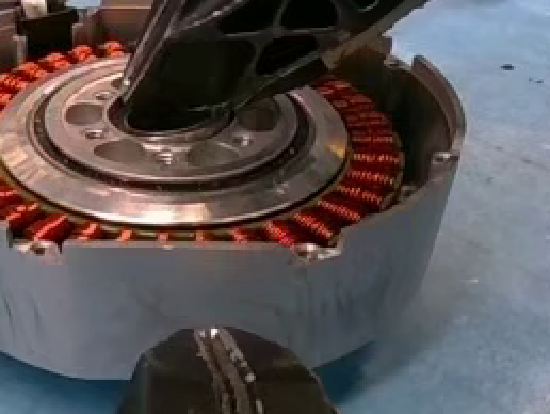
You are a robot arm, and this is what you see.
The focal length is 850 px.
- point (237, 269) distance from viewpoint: 10.7 cm
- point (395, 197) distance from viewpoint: 14.0 cm
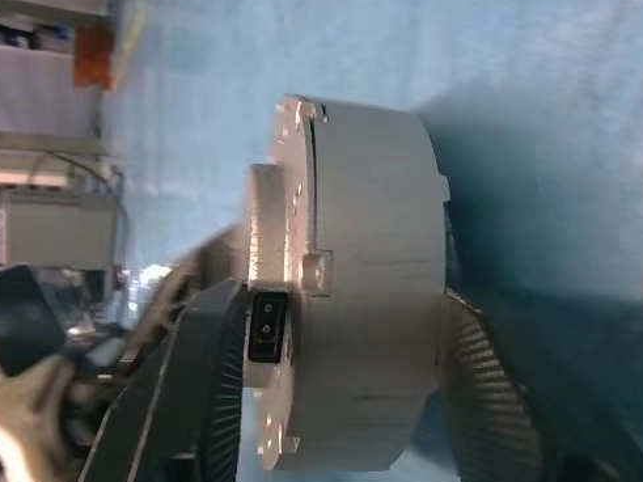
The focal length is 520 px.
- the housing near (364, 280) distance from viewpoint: 9.4 cm
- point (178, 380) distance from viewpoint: 7.0 cm
